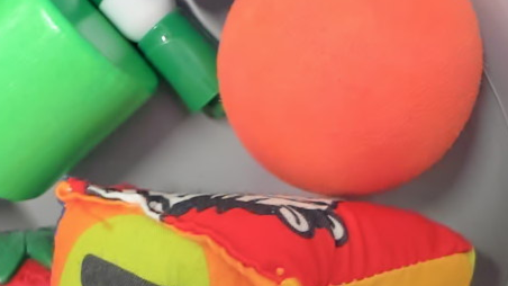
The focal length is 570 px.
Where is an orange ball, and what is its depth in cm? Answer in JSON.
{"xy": [351, 63], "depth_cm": 11.0}
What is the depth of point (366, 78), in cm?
11.0
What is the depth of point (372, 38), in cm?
10.9
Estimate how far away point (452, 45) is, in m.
0.114
